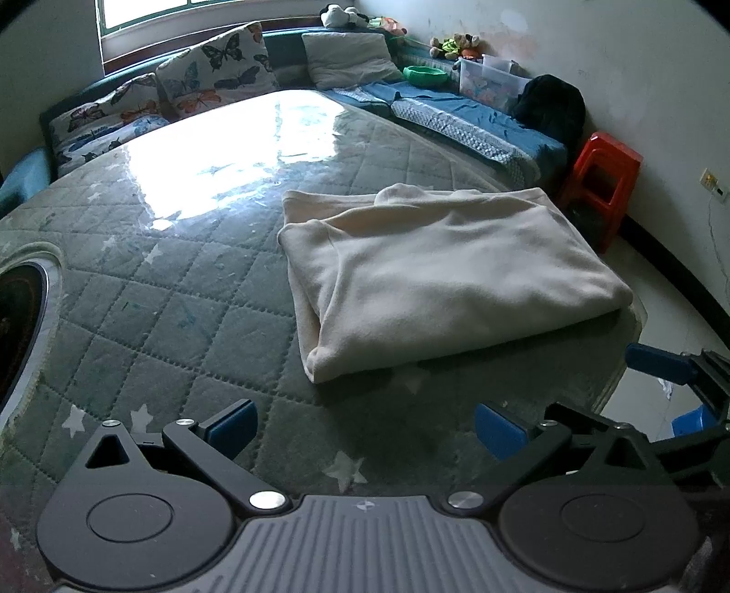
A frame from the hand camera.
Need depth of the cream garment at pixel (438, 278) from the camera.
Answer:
It's 20.5 cm away.
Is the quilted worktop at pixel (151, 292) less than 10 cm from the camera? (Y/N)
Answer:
N
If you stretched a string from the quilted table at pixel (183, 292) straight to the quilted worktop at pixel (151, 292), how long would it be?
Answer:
I get 3.0 cm.
